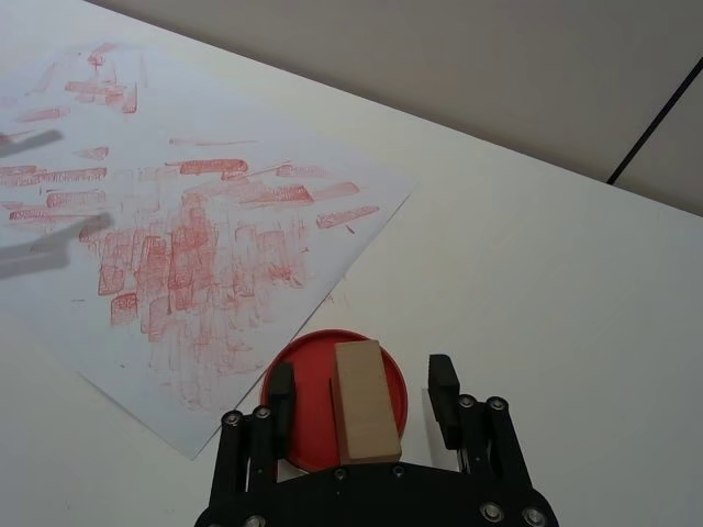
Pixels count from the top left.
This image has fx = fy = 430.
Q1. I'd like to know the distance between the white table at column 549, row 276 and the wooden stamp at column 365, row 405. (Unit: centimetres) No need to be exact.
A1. About 16 cm

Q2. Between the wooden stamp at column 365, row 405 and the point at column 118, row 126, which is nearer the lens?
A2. The wooden stamp at column 365, row 405

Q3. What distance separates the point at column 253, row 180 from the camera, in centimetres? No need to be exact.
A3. About 28 cm

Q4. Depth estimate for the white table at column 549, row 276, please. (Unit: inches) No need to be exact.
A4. About 10 in

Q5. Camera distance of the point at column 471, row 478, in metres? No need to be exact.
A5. About 0.11 m

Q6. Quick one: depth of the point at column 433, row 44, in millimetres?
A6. About 304 mm

